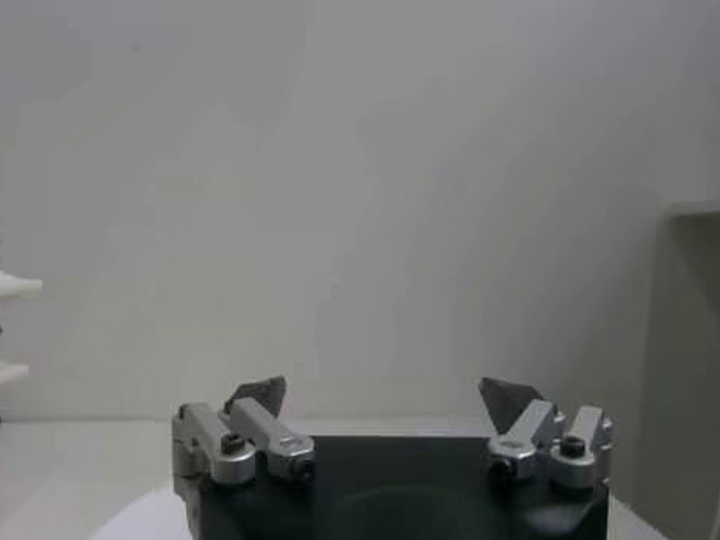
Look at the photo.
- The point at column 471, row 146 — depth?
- About 0.681 metres.
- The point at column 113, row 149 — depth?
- About 0.638 metres.
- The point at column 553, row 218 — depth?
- About 0.699 metres.
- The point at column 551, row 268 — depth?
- About 0.703 metres.
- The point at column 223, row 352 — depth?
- About 0.661 metres.
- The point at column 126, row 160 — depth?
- About 0.640 metres.
